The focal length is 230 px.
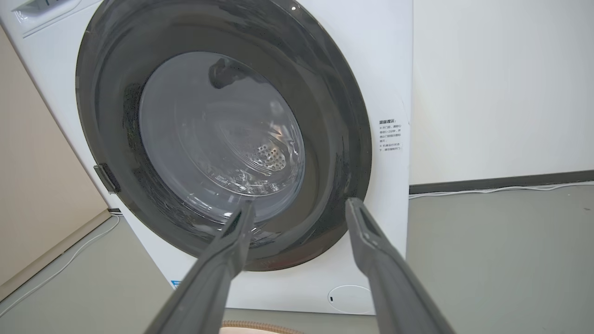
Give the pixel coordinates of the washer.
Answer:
(390,69)

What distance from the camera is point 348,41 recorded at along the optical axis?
0.24 meters

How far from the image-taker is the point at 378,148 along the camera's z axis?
29.3 centimetres

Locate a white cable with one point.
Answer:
[508,188]

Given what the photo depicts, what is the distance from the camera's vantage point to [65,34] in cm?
30.1
